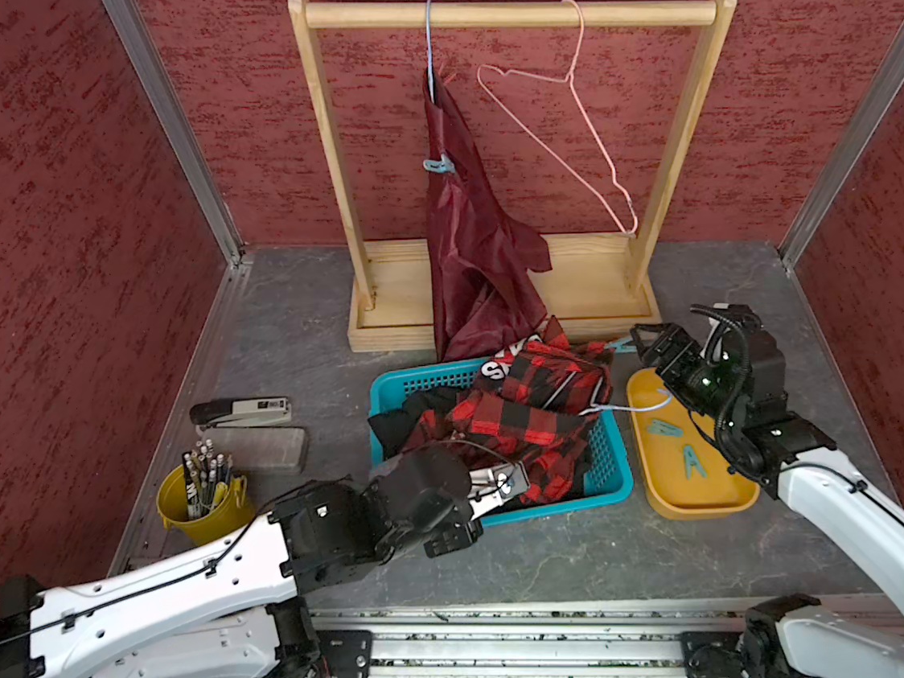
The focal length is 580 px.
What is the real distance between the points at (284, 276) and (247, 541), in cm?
77.6
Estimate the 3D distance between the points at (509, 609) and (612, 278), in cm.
64.5
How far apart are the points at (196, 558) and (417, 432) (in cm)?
41.0
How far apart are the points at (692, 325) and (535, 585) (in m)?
0.569
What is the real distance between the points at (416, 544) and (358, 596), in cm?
29.5
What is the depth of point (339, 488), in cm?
55.9
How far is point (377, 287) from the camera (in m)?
1.155
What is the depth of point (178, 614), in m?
0.447
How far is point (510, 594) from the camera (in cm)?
81.3
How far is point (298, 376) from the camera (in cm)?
104.0
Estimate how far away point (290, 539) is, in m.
0.512
